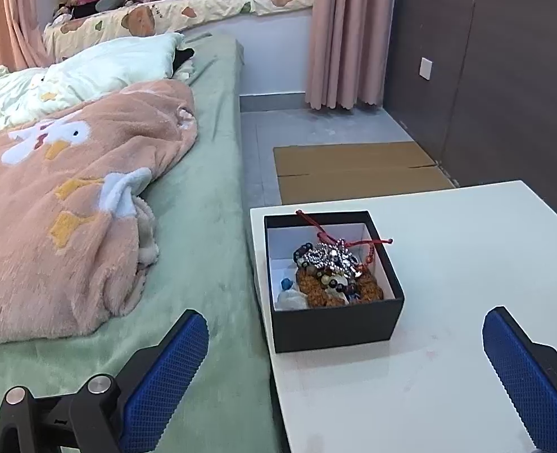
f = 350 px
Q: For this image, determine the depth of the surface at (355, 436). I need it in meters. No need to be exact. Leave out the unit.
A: 0.22
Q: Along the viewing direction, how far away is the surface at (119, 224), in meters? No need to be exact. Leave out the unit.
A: 0.36
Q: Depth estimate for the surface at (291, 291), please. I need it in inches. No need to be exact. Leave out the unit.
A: 11
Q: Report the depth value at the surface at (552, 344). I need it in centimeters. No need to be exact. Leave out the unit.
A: 25
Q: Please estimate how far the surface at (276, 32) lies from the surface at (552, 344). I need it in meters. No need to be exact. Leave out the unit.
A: 1.78
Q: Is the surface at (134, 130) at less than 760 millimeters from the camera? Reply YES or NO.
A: YES
